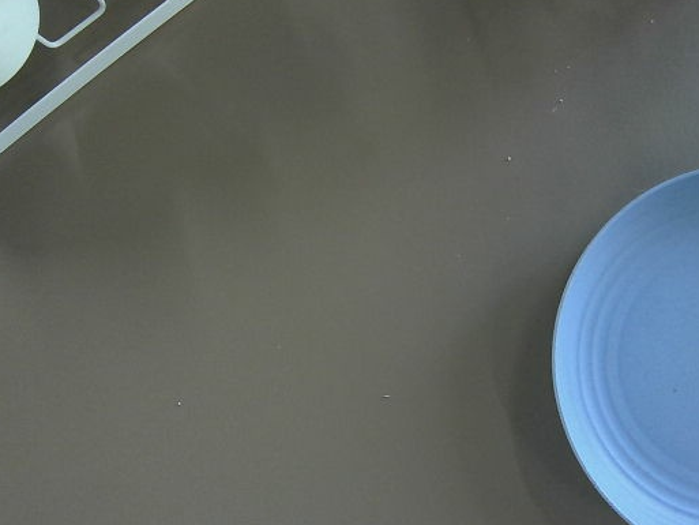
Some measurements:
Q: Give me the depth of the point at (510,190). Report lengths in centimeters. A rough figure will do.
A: 38 cm.
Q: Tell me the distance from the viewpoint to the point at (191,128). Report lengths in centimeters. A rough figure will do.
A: 40 cm.
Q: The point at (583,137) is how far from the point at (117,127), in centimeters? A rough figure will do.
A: 29 cm.
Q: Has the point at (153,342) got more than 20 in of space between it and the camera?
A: No.
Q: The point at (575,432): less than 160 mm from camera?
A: No.
